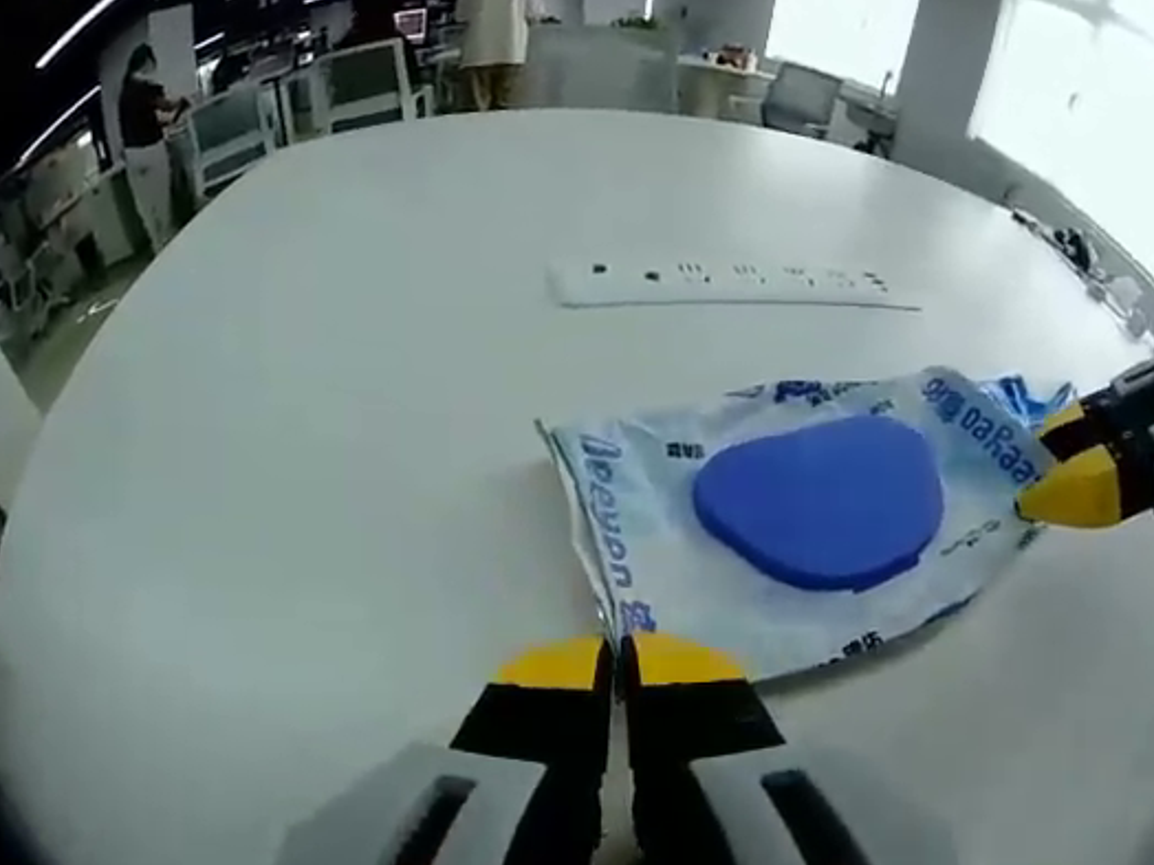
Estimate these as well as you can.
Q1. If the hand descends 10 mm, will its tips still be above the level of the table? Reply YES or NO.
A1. YES.

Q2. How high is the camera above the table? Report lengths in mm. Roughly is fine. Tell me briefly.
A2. It's 149 mm up.

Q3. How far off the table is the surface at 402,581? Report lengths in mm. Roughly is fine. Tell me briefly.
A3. It's 0 mm up.

